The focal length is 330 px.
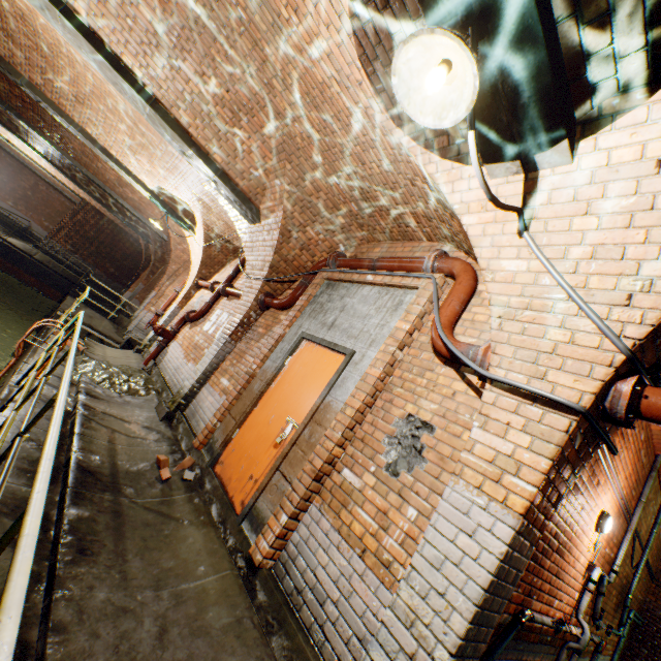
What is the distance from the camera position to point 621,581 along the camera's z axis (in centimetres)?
560

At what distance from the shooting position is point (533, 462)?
2.04 metres

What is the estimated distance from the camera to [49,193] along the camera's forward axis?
86.6 feet

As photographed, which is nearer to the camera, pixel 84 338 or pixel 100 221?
pixel 84 338

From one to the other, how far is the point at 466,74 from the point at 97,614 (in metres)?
4.04

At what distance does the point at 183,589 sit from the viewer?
9.08 feet

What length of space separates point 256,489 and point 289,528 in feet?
2.19

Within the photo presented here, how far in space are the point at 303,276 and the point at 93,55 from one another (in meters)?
4.27

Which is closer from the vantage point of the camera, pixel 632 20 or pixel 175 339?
pixel 632 20

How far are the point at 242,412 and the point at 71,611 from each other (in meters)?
2.62

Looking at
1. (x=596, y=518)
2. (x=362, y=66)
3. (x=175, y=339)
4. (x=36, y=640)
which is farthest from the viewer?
(x=175, y=339)

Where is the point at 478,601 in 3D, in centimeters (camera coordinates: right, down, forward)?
(83, 152, 185)

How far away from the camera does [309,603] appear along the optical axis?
2.62 m

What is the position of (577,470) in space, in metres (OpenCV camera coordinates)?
(1.69, 0.95, 2.25)

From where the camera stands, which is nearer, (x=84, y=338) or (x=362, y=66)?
(x=362, y=66)

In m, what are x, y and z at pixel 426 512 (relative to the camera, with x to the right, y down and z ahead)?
(0.72, 1.37, 2.48)

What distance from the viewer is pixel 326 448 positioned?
3213 mm

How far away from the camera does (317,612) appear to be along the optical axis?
254 centimetres

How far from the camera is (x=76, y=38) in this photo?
4457 millimetres

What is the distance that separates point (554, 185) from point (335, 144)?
8.47 ft

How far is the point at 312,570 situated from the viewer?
2.76m

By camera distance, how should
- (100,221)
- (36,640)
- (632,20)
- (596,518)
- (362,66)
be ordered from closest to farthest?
(632,20) < (36,640) < (362,66) < (596,518) < (100,221)

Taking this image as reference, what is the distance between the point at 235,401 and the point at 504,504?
12.5 ft
